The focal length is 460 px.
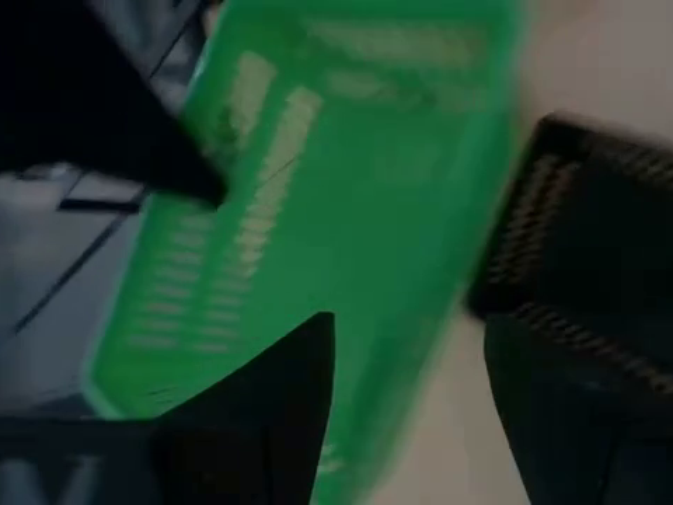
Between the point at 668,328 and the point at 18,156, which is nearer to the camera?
the point at 18,156

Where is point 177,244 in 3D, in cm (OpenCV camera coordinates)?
(-5.8, -0.3, 17.1)

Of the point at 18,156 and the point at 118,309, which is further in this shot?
the point at 118,309

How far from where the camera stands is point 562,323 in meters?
0.253

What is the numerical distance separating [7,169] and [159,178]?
0.039 m

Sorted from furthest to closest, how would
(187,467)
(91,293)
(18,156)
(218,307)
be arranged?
1. (91,293)
2. (218,307)
3. (18,156)
4. (187,467)

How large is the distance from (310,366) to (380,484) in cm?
25.9

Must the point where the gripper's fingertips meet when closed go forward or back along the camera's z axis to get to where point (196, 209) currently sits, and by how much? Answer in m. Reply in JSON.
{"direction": "forward", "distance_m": 0.064}

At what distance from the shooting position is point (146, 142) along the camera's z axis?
14.7 cm

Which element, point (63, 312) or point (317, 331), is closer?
point (317, 331)

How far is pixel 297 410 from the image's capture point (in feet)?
0.234

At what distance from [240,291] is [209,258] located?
0.020 meters

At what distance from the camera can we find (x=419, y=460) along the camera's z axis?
0.899 ft

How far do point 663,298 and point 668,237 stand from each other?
0.103 ft

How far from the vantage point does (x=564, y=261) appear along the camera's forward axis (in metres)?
0.254

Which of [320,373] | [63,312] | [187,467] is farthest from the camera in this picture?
[63,312]

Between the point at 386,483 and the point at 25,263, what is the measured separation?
4585mm

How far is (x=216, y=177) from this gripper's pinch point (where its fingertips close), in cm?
9.8

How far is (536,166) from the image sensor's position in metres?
0.223

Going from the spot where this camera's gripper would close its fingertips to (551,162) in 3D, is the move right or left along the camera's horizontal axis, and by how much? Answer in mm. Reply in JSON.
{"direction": "right", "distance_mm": 92}

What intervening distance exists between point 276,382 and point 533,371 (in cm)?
4.5

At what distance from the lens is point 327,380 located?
9.6 centimetres

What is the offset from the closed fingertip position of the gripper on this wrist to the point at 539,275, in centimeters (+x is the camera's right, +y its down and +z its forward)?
(10.1, -0.6, 15.4)

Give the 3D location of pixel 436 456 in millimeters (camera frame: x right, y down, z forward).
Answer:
(60, 123, 266)

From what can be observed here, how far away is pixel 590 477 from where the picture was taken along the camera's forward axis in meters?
0.062

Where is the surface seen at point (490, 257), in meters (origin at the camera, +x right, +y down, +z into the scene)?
(0.081, 0.003, 0.233)

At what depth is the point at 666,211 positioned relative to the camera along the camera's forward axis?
0.218 metres
